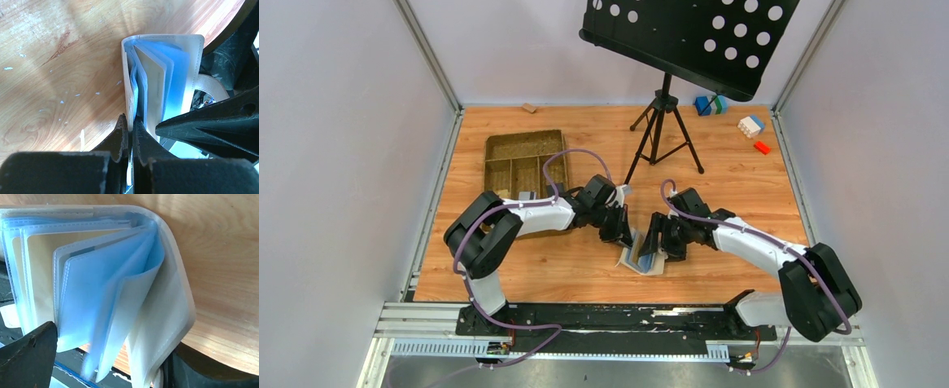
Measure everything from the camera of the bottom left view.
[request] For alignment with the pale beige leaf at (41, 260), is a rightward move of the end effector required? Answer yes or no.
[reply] No
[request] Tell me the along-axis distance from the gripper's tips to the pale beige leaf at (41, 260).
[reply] 7 millimeters
